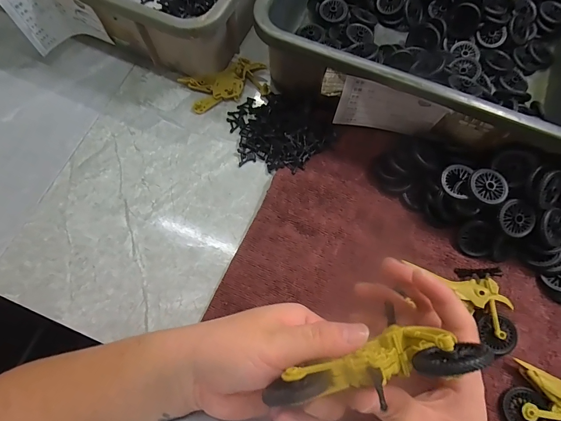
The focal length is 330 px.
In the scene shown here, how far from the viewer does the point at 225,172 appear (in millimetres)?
385

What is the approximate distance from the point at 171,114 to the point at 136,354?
28.3 cm

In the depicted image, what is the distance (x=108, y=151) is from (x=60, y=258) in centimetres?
12.9

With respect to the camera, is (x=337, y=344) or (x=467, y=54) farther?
(x=467, y=54)

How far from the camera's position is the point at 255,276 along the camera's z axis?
33.8 centimetres

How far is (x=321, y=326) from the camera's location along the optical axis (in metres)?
0.200

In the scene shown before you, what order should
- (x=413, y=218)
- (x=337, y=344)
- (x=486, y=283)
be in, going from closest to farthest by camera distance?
1. (x=337, y=344)
2. (x=486, y=283)
3. (x=413, y=218)

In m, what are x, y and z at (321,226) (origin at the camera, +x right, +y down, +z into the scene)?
(0.044, 0.017, 0.356)

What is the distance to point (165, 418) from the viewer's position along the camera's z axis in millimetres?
226

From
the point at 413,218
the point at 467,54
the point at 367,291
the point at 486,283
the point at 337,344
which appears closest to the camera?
the point at 337,344

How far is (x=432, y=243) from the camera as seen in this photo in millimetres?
354

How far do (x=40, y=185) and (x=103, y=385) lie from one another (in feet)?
0.849

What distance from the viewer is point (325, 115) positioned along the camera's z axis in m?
0.392

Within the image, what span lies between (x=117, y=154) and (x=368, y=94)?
289 mm

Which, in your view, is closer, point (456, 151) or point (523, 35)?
point (456, 151)

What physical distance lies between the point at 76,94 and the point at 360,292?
0.404 m

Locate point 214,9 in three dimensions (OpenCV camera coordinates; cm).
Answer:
(-6.6, -20.0, 33.2)

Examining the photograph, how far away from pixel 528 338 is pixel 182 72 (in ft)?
1.577

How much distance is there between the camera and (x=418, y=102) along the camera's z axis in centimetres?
33.4

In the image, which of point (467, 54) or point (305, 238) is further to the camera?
point (467, 54)

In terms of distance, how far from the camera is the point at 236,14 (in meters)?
0.371

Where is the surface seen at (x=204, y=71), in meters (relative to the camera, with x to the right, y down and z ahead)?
(-0.094, -0.171, 0.409)

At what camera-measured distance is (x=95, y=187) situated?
37.6 centimetres
